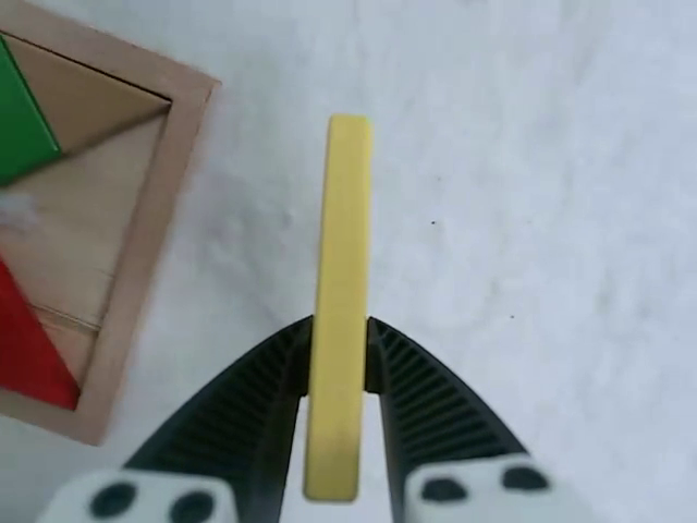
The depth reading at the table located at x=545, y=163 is 15.0 cm.
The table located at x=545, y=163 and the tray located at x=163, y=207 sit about 11.9 cm from each other.
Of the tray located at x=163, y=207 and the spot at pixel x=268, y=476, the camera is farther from the tray located at x=163, y=207.
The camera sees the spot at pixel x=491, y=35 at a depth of 14.3 cm.
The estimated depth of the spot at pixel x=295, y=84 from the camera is 15.0 cm.
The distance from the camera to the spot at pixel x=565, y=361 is 16.2 cm.
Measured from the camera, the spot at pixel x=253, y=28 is 14.7 cm away.
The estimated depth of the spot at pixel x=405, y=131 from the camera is 15.0 cm.
